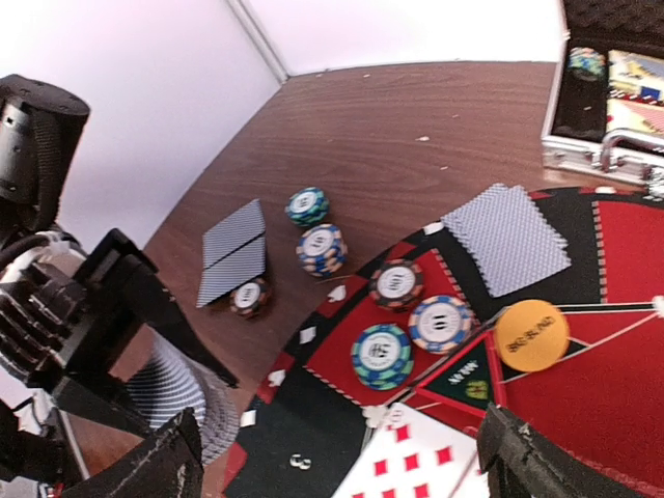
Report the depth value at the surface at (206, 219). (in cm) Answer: around 45.0 centimeters
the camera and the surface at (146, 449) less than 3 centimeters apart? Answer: no
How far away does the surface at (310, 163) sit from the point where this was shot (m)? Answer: around 0.417 meters
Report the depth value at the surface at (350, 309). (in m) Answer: around 0.271 meters
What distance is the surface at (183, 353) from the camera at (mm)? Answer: around 160 millimeters
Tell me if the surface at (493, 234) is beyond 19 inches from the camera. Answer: no
